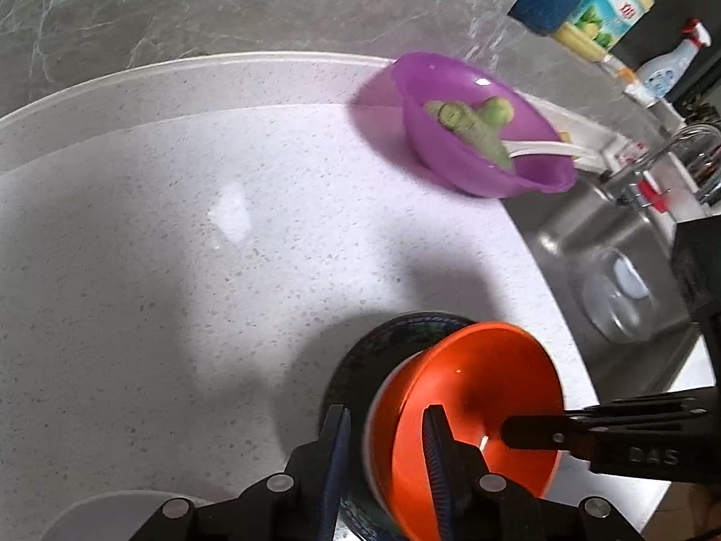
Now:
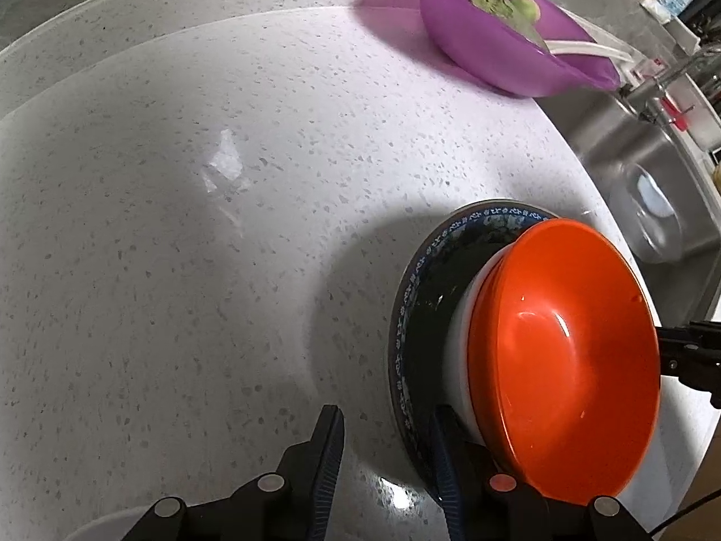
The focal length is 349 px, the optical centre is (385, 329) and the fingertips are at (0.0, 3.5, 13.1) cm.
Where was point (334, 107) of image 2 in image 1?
[316, 209]
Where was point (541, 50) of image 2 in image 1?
[494, 164]
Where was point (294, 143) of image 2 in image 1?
[280, 239]
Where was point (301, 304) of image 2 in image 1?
[271, 367]
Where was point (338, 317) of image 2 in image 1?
[297, 380]
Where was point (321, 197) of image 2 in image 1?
[295, 287]
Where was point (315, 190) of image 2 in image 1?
[291, 280]
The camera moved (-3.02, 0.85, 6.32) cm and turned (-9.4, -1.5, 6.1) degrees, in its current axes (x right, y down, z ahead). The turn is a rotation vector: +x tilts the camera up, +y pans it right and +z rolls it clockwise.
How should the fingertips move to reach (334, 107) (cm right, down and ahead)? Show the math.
Match in image 1: (316, 209)
Lens distortion: too large to triangulate
Estimated depth: about 19.6 cm
Right of the camera: about -3.4 cm
Down from the camera: about -14.7 cm
From the fingertips = (right, down, depth) - fingertips = (-3.4, -14.7, 19.6) - (0.0, 3.5, 13.1) = (-3.4, -18.2, 6.5) cm
Between the fingers? no
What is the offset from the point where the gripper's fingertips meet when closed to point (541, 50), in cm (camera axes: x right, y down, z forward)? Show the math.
Match in image 1: (494, 164)
Lens distortion: too large to triangulate
Estimated depth: about 16.7 cm
Right of the camera: about 10.9 cm
Down from the camera: about -19.6 cm
From the fingertips = (right, down, depth) - fingertips = (10.9, -19.6, 16.7) - (0.0, 3.5, 13.1) = (10.9, -23.1, 3.6) cm
Between the fingers? no
